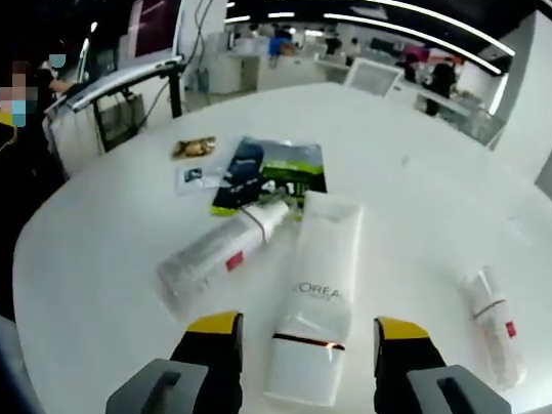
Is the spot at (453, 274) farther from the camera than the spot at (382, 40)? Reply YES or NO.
NO
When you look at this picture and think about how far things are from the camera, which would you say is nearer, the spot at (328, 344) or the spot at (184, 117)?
The spot at (328, 344)
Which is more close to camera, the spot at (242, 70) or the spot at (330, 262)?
The spot at (330, 262)
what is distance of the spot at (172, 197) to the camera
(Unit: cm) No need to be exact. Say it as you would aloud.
Twenty-two centimetres
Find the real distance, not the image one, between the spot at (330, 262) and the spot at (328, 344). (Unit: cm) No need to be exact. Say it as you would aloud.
Six centimetres
